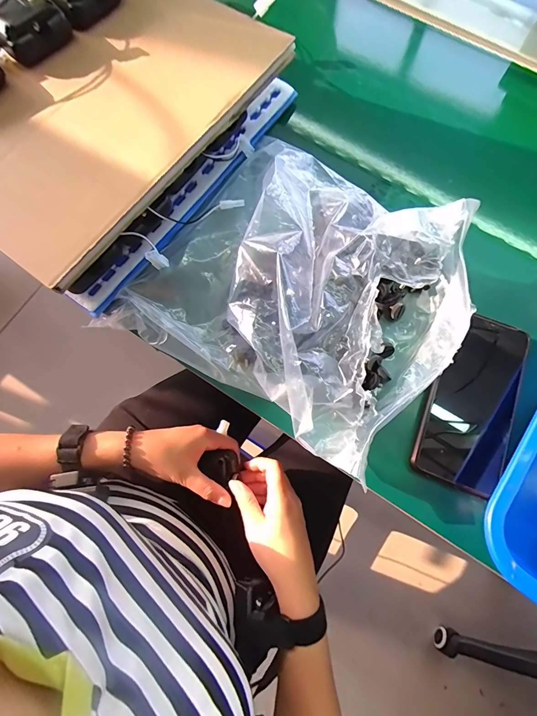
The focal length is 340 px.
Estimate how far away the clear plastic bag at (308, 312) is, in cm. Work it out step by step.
Opposite edges: (195, 224), (442, 371)
Physical size ≈ 25.5 cm
Apparent size = √((442 − 195)² + (371 − 224)²) = 287 px
Depth = focal length × physical size ÷ apparent size = 340 × 25.5 ÷ 287 = 30.2 cm
